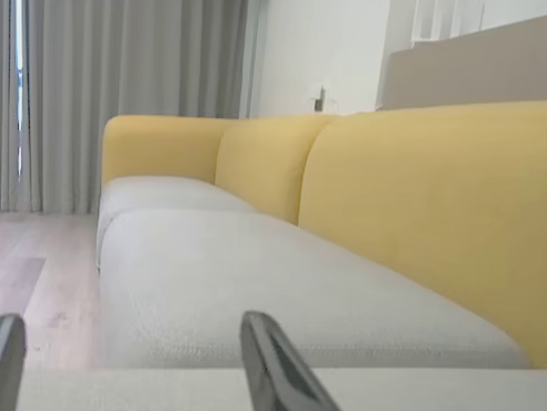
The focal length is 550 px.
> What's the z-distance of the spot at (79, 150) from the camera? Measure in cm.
353 cm
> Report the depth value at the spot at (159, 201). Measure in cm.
181 cm
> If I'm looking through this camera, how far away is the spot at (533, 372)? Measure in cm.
62 cm
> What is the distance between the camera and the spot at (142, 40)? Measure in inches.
141 in
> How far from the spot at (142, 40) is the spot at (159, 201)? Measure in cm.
211 cm
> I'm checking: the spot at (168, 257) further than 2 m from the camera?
no
